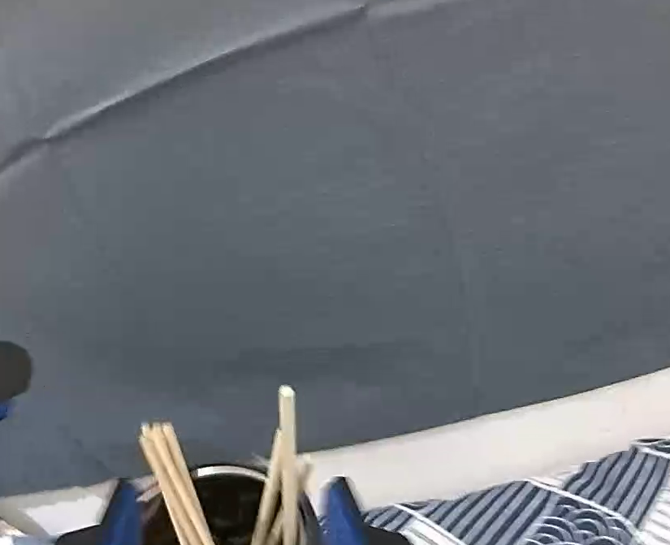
Input: How far off is the surface at [650, 434] from whoever took this picture? Use centimeters. Answer in a sentence.
Output: The photo places the surface at [650, 434] at a depth of 32.2 cm.
Input: Estimate the camera's range to the surface at [492, 79]. Use centimeters. Answer in a sentence.
Output: Looking through the camera, the surface at [492, 79] is about 26.0 cm away.
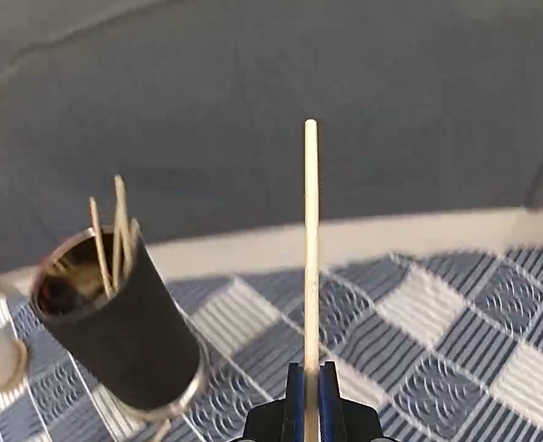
Input: How far off is the surface at [284, 63] from whoever took this picture? Use centimeters. Answer in a sentence.
Output: The photo places the surface at [284, 63] at a depth of 34.8 cm.
Input: Estimate the camera's range to the surface at [376, 224]. Use centimeters. Answer in a sentence.
Output: Looking through the camera, the surface at [376, 224] is about 47.6 cm away.
